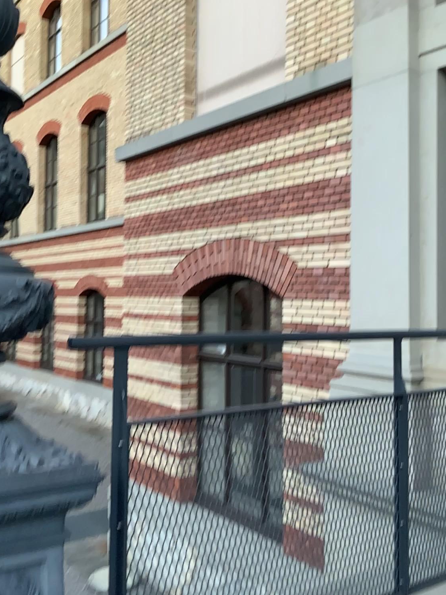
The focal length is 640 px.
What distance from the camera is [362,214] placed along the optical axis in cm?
485

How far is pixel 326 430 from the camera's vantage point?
2.02 meters

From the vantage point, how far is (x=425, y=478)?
2.37 m

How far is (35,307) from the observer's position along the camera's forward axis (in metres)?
1.34

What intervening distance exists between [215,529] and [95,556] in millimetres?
328

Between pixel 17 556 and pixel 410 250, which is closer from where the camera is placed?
pixel 17 556

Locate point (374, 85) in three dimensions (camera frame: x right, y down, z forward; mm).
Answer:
(1148, -1604, 4776)

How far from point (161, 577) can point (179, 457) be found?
30 centimetres

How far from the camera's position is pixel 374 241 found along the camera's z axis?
15.7 ft

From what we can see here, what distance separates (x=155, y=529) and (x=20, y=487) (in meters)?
0.53

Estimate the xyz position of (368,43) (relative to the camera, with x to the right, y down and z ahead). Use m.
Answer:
(1.12, -1.94, 4.82)

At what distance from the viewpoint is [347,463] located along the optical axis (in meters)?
2.08

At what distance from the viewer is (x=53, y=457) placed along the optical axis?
51.0 inches

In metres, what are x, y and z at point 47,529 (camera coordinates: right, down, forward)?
(-0.35, 0.46, 1.28)

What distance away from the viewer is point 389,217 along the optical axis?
4703 millimetres

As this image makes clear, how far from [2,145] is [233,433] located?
0.98m

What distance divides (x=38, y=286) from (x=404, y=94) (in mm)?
4020

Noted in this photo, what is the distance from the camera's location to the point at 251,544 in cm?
183

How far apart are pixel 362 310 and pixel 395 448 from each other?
2.71 meters
